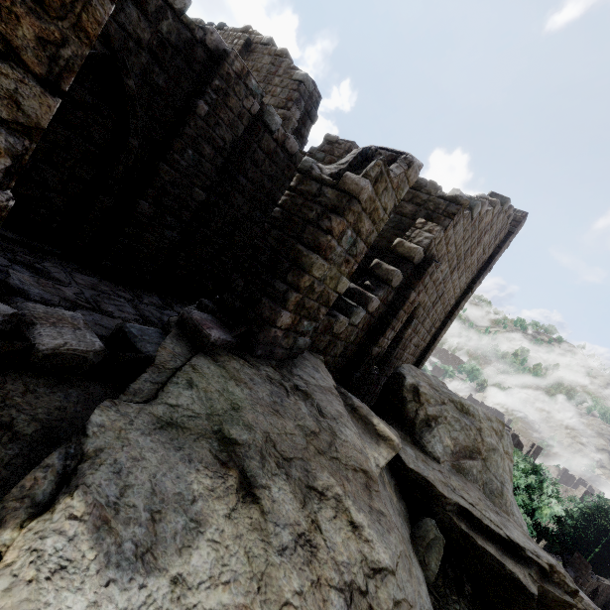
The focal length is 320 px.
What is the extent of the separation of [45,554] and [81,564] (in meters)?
0.17

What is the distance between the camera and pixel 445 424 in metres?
9.57

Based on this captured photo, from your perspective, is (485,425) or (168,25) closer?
(168,25)

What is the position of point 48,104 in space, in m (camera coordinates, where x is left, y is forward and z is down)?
(1.55, 1.95, -1.21)

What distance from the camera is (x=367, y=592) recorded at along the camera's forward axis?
8.34 ft

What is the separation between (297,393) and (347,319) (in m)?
3.30

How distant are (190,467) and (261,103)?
9200 mm

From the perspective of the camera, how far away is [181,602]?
1.72m

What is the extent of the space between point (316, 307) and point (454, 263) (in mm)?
9517

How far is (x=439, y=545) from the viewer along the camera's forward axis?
642cm

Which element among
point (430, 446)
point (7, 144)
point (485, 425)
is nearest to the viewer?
point (7, 144)

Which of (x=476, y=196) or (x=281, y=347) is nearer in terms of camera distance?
(x=281, y=347)

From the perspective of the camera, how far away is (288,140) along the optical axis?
32.5 ft

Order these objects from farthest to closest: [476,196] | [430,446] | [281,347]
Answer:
[476,196]
[430,446]
[281,347]

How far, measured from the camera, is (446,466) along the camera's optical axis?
8.69 metres

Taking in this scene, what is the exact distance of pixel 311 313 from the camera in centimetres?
558

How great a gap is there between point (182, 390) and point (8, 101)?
2.56m

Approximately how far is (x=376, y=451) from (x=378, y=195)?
4376 mm

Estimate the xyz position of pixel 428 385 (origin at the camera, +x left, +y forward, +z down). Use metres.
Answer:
(-4.03, 10.19, 2.59)

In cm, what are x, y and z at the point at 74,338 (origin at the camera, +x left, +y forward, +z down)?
(234, 326, 34)

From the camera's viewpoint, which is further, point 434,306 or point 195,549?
point 434,306

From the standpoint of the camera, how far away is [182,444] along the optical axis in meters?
2.68

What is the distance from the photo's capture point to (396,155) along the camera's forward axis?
578 cm
